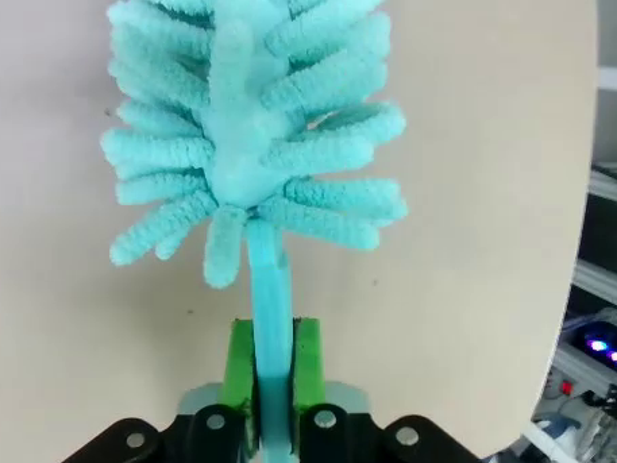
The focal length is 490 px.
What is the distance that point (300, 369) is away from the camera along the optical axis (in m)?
0.120

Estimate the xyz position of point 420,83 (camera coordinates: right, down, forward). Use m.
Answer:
(0.061, -0.079, 0.249)

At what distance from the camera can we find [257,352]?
12.1cm

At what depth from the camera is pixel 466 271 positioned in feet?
0.983

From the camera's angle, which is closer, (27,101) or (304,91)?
(304,91)

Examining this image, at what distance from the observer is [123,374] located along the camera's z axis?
9.01 inches

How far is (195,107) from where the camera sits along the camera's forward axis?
10.4 cm

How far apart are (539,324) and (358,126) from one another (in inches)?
12.29

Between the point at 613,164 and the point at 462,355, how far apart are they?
1733 millimetres

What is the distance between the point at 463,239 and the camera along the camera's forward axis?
0.954 feet

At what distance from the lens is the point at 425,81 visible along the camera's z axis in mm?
250

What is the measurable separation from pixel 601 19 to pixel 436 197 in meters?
1.723

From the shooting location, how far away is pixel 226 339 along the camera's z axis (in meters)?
0.246

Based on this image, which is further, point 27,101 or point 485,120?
point 485,120

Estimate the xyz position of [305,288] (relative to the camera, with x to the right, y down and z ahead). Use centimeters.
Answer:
(-0.1, 3.0, 25.6)

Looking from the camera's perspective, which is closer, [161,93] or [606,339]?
[161,93]

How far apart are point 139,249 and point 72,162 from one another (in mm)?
103
